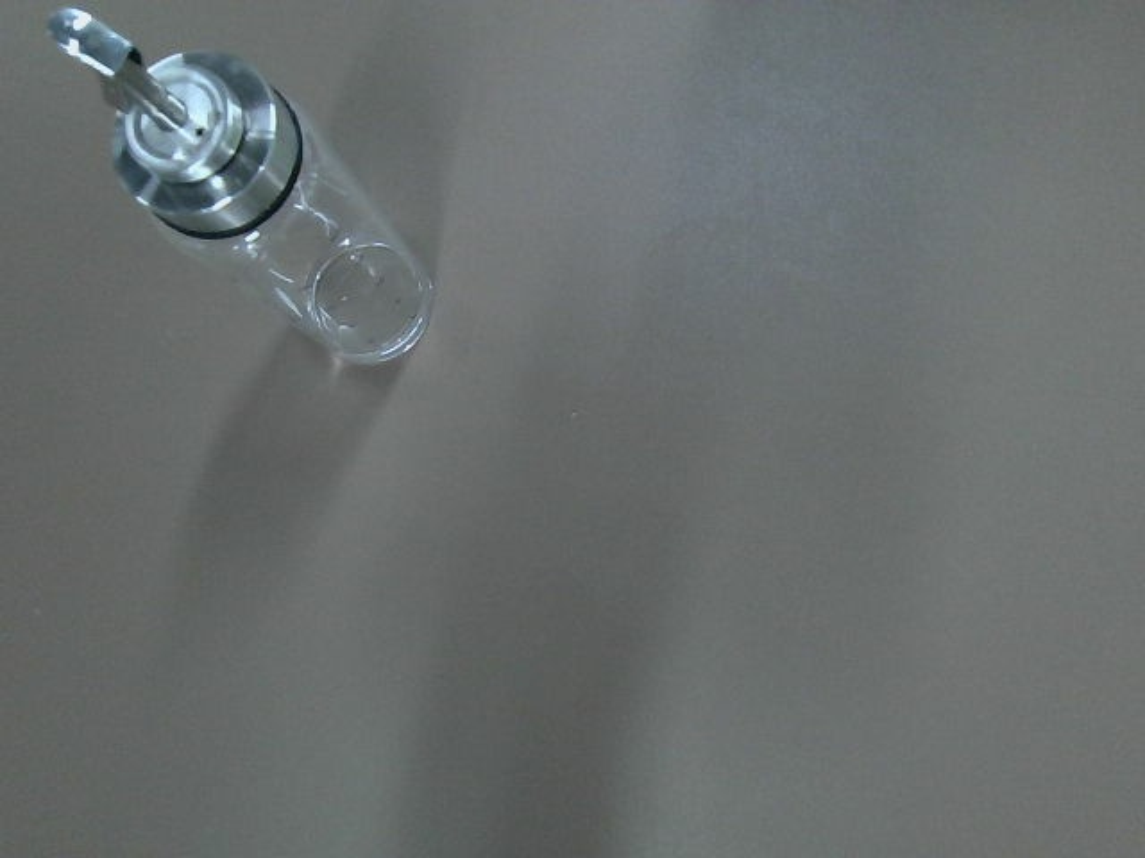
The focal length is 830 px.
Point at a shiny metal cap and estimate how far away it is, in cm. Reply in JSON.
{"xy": [204, 142], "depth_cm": 22.9}
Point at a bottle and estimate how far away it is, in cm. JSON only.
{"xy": [244, 186], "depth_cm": 23.7}
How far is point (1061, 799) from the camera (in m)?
0.351
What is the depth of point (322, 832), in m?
0.367
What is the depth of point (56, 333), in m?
0.407
